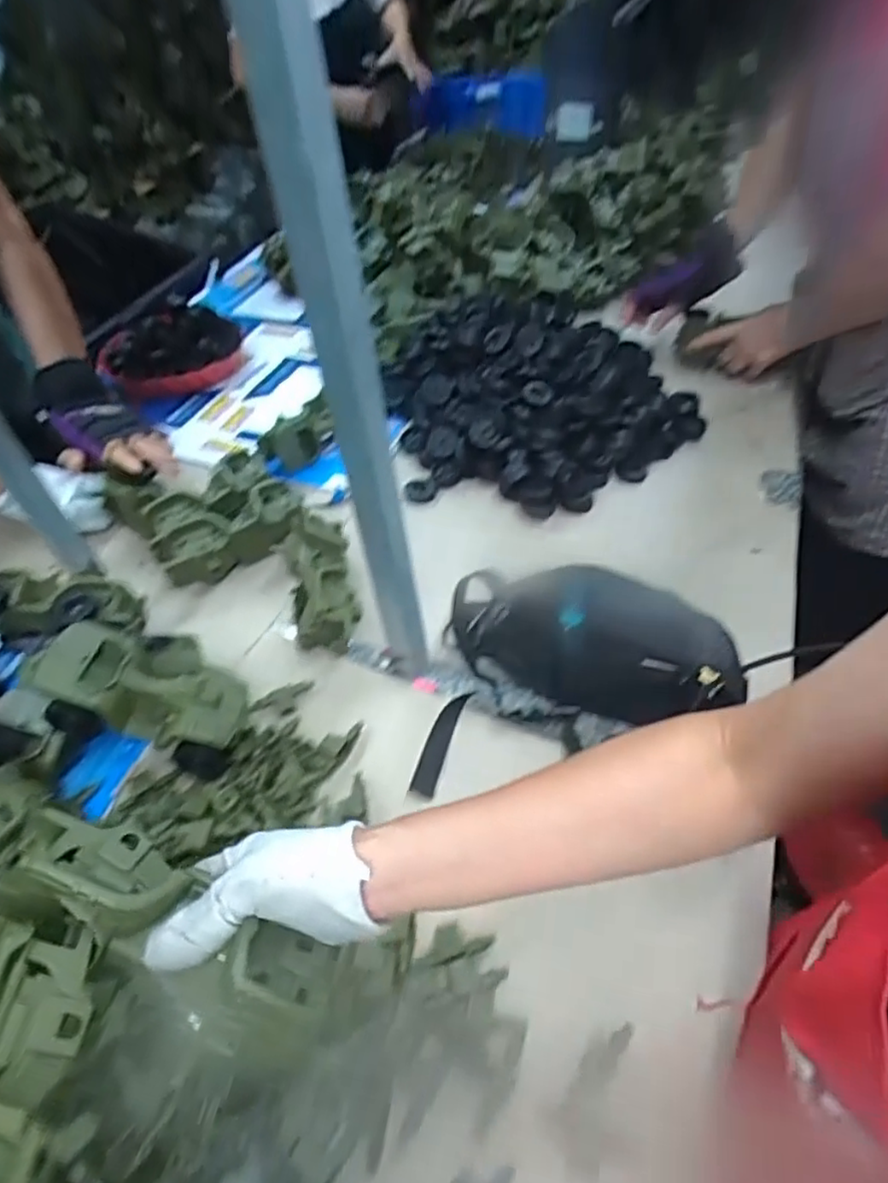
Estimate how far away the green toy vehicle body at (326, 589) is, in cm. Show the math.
Endpoints: (307, 506), (336, 654)
Actual span ≈ 17.2 cm
Apparent span = sqrt((336 - 307)^2 + (654 - 506)^2) = 151 px
Focal length ≈ 660 px
Distance = focal length * actual span / apparent span = 660 * 17.2 / 151 = 75.2 cm
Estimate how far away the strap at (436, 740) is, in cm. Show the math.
Endpoints: (459, 695), (420, 798)
Actual span ≈ 10.9 cm
Apparent span = sqrt((459 - 420)^2 + (798 - 695)^2) = 110 px
Distance = focal length * actual span / apparent span = 660 * 10.9 / 110 = 65.4 cm
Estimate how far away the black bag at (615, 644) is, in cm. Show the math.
Endpoints: (453, 595), (746, 698)
Actual span ≈ 31.3 cm
Apparent span = sqrt((746 - 453)^2 + (698 - 595)^2) = 311 px
Distance = focal length * actual span / apparent span = 660 * 31.3 / 311 = 66.4 cm
